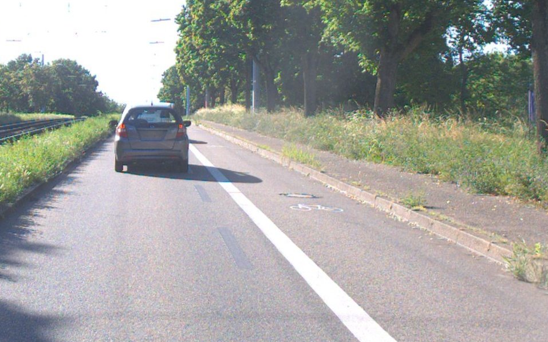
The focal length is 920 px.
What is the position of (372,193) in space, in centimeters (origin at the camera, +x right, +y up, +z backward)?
(163, -34, -1571)

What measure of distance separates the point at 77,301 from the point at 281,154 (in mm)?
19179

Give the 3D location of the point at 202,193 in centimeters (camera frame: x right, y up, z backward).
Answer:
(-120, -37, -1559)

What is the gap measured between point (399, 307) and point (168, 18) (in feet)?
216

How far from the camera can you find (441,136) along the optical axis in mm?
21388

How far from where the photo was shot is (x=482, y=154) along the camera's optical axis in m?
17.1

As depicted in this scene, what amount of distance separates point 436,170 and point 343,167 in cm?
259

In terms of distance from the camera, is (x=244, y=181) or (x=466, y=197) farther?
(x=244, y=181)

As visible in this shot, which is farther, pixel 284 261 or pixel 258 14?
pixel 258 14

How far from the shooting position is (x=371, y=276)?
8567 millimetres

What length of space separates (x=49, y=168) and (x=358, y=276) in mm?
8937

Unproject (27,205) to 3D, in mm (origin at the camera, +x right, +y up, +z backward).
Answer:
(-3622, -487, -13389)

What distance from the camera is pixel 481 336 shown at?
254 inches

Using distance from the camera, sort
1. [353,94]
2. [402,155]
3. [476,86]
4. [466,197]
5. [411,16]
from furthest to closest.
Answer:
[353,94] → [476,86] → [411,16] → [402,155] → [466,197]

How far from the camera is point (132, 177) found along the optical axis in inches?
741

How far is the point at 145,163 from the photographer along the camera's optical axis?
19964 mm

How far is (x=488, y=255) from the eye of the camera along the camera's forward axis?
1023cm

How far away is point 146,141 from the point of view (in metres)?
19.5

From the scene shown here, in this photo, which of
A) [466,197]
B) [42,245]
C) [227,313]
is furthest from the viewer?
[466,197]

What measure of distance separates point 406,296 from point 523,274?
1.84m

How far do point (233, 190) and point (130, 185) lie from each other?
1974mm

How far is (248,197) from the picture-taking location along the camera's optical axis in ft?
49.8

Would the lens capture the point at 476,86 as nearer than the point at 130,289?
No
